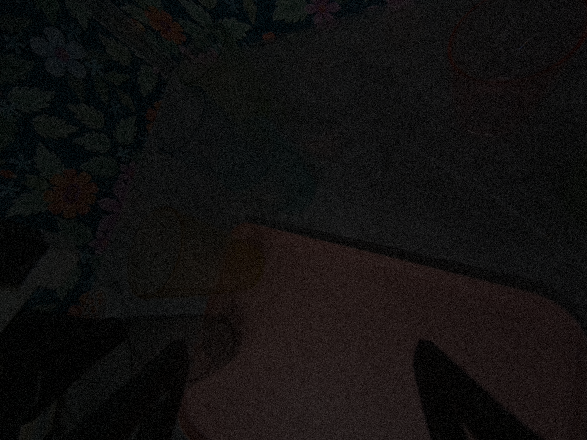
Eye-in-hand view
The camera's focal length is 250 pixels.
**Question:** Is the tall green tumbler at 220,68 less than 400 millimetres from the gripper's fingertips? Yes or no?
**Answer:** yes

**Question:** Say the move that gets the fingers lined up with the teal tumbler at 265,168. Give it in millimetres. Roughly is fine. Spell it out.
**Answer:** twenty-eight millimetres left and seventeen millimetres up

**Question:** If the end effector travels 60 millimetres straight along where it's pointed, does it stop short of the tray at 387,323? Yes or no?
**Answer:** yes

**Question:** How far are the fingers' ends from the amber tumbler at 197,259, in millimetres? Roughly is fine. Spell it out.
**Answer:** one hundred seventy millimetres

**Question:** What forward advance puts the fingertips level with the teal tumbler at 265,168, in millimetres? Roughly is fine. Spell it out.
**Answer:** one hundred sixty-seven millimetres

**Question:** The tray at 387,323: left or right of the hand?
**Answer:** right

